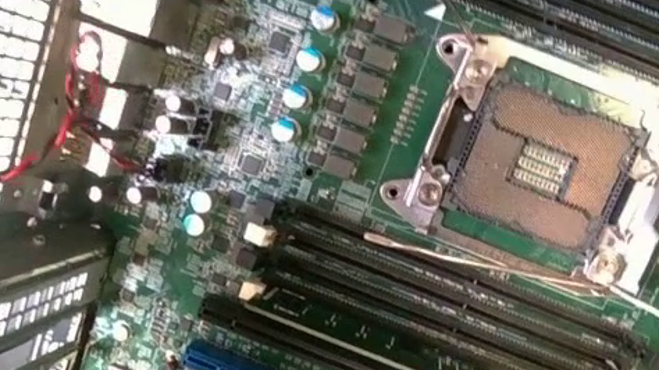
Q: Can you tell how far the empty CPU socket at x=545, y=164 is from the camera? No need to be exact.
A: about 20 centimetres
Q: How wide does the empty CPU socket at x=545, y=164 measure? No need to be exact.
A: about 6 centimetres
